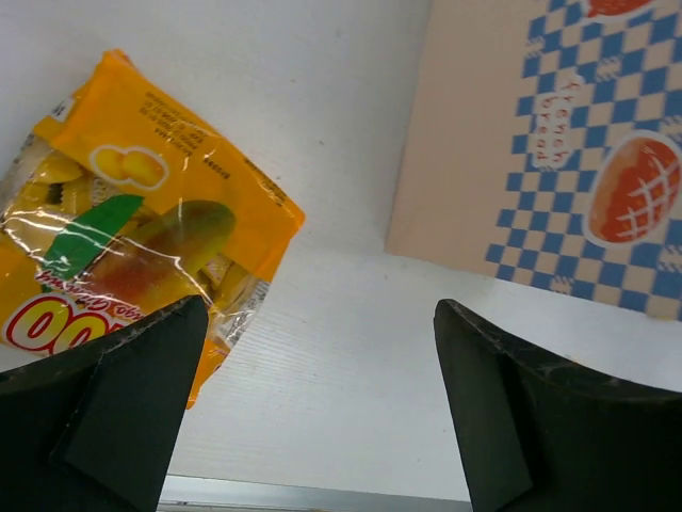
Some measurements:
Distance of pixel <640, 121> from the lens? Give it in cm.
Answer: approx. 20.7 cm
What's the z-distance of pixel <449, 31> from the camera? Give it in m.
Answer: approx. 0.332 m
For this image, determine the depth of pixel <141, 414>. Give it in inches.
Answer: approx. 4.0 in
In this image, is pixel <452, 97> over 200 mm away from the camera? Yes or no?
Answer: yes
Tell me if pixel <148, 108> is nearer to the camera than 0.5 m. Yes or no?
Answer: yes
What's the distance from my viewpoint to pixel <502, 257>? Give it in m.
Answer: approx. 0.278 m
